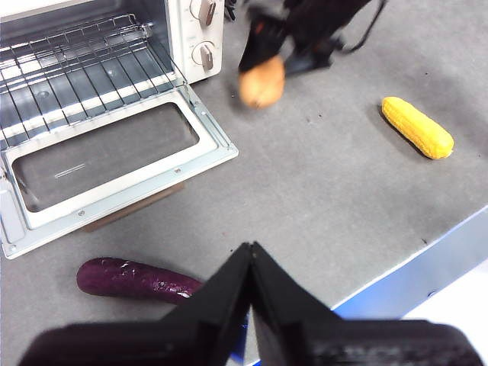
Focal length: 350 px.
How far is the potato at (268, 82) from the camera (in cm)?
51.5
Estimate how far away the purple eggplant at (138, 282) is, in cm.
38.1
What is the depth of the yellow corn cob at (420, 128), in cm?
54.9
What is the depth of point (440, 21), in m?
0.735
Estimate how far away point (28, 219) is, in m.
0.403
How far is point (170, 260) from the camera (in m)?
0.437
